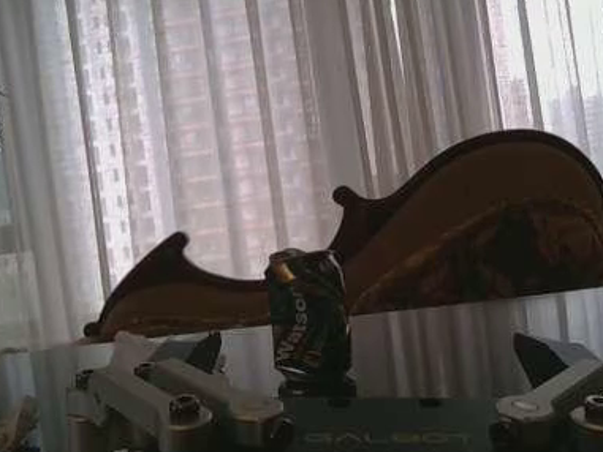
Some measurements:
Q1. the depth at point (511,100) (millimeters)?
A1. Around 2400 mm.

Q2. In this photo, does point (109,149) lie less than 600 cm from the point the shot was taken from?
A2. Yes

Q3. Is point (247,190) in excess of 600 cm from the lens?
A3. No

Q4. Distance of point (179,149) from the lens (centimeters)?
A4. That's 257.5 cm.

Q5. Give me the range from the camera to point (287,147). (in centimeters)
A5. Looks like 251.7 cm.

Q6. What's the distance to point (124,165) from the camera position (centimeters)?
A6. Its depth is about 260.9 cm.

